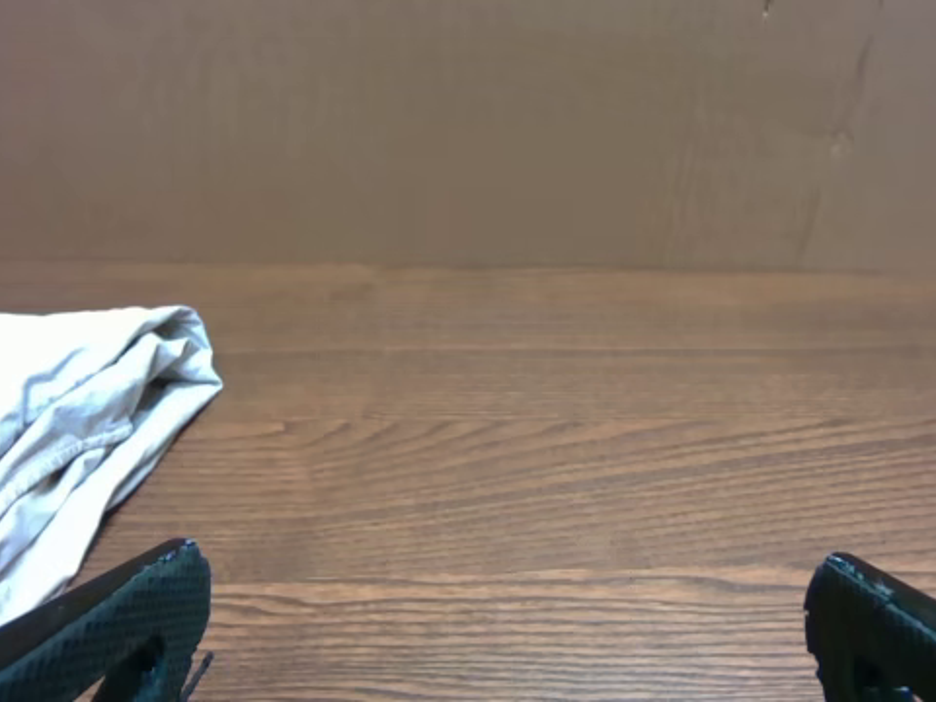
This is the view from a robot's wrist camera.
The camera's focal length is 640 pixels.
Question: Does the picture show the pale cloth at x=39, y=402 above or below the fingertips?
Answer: above

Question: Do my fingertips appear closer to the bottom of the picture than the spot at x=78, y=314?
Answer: yes

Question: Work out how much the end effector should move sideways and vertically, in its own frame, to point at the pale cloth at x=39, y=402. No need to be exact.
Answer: left by 23 cm, then down by 8 cm

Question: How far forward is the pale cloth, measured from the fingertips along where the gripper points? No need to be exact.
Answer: roughly 19 cm

